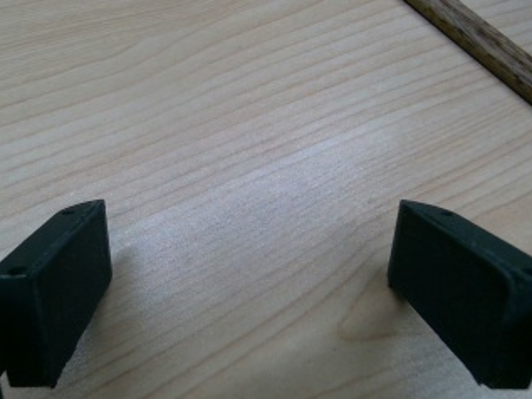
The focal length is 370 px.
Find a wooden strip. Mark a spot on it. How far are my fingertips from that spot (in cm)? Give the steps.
Where the fingertips would meet: pixel (244, 225), depth: about 11.4 cm
Wooden strip: pixel (526, 76), depth: about 13.3 cm
Ahead = object depth - fingertip depth = 13.3 - 11.4 = 1.9 cm
Right of the fingertips: about 10.5 cm
Down from the fingertips: about -5.3 cm
Total distance = sqrt(ahead^2 + right^2 + down^2) = sqrt(1.9^2 + 10.5^2 + (-5.3)^2) = 11.9 cm
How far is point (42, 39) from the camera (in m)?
0.15
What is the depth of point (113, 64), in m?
0.14
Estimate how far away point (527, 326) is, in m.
0.06
